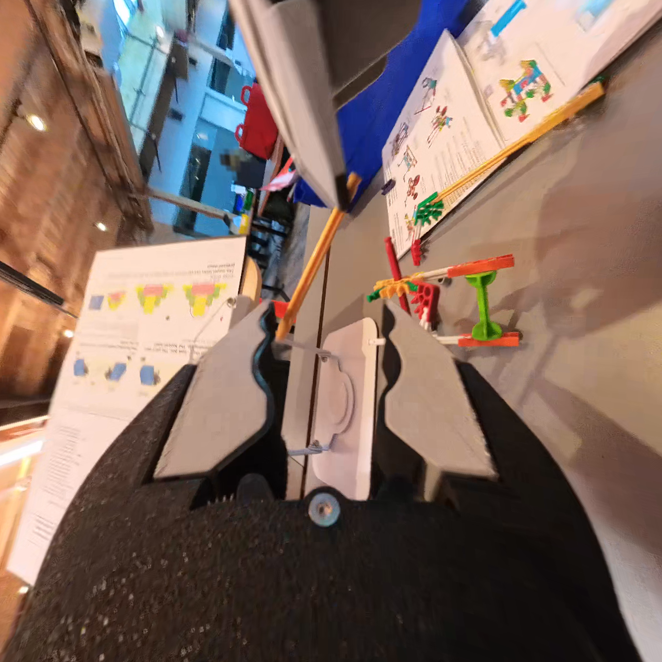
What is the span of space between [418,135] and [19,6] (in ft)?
16.924

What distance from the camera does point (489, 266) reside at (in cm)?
17.3

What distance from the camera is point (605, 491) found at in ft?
0.457

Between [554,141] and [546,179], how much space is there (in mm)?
27

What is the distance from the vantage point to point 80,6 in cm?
291.1

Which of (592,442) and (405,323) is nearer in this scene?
(405,323)

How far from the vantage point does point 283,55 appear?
8.9 cm

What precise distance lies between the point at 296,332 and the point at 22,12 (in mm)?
4978

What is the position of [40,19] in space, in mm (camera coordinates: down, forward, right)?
(-3383, 3020, -3162)

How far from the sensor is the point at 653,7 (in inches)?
5.98

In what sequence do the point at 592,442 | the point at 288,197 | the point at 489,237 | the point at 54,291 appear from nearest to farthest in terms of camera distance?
the point at 592,442 < the point at 489,237 < the point at 288,197 < the point at 54,291

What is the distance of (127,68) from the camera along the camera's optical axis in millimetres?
4879

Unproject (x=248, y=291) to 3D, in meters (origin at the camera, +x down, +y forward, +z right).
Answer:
(-0.046, 0.326, -0.097)

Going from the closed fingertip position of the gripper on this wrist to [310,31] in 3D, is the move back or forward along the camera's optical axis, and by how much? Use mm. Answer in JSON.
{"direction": "back", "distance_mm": 66}

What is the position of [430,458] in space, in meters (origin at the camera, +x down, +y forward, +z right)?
(0.029, 0.064, 0.023)

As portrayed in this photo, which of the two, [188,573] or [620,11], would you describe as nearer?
[188,573]

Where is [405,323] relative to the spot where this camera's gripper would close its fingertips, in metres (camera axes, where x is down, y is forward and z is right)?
(0.012, -0.040, 0.030)

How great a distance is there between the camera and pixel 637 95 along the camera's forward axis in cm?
15.7

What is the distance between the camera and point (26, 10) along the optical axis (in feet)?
9.413

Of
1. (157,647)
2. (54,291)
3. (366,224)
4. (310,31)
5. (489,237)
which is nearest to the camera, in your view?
(157,647)

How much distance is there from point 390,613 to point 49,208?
5485 mm

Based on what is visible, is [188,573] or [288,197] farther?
[288,197]

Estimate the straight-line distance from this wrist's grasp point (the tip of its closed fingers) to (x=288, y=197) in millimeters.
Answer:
409

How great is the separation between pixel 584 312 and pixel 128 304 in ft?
1.584

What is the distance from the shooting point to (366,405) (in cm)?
33.9

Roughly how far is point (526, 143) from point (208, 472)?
265mm

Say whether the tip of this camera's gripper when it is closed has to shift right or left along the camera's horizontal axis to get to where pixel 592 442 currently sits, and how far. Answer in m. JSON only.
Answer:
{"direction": "right", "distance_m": 0.139}
